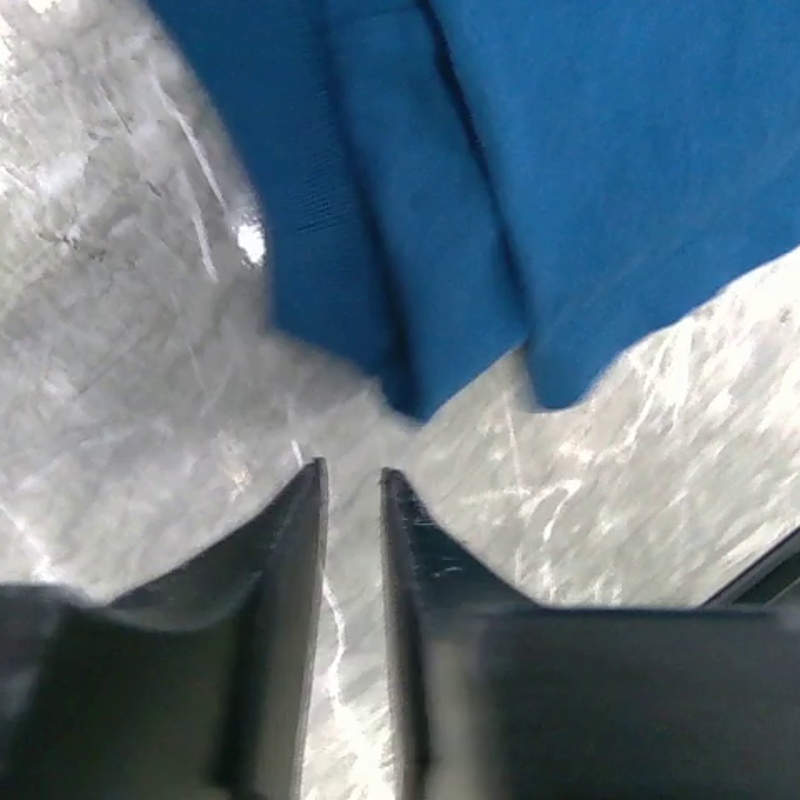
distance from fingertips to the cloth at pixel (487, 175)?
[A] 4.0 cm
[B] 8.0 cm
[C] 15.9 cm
B
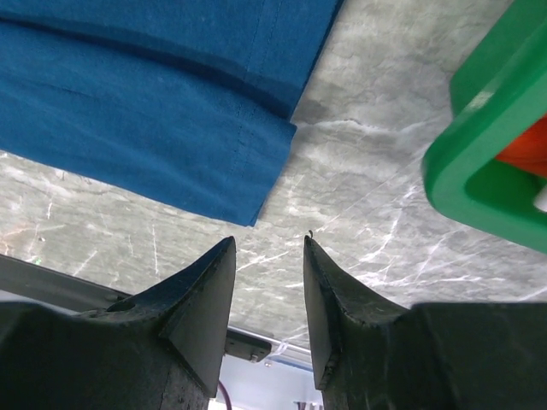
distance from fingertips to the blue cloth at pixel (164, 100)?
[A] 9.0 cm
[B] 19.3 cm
A
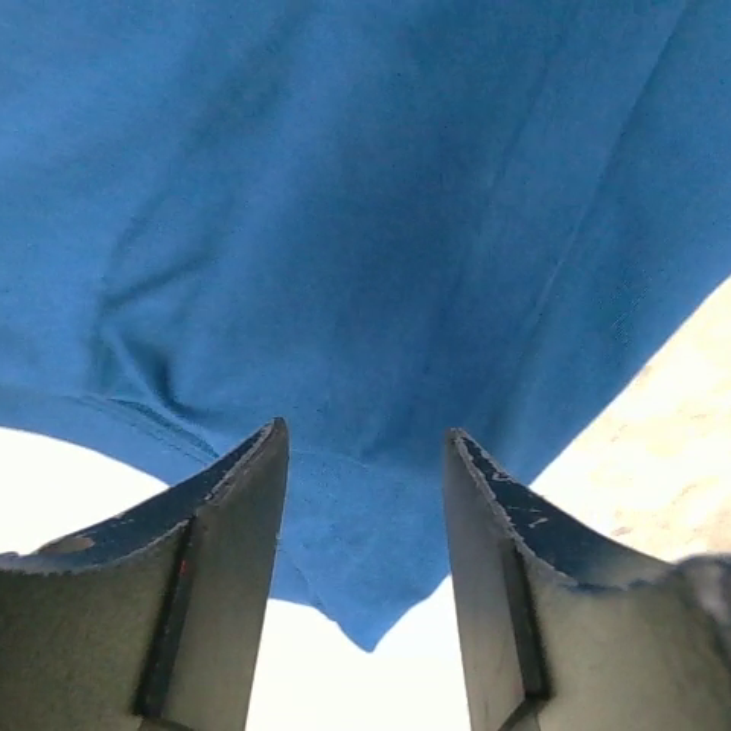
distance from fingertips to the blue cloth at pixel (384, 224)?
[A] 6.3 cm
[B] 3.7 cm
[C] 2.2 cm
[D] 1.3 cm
A
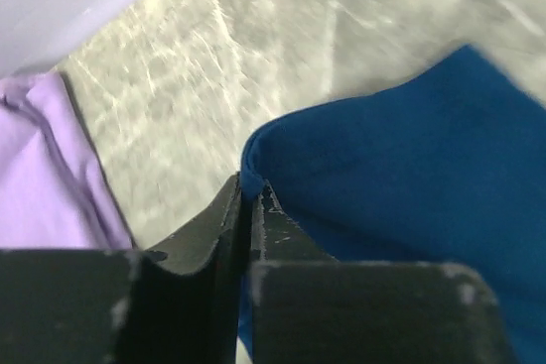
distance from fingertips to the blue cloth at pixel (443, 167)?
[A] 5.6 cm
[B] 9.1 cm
B
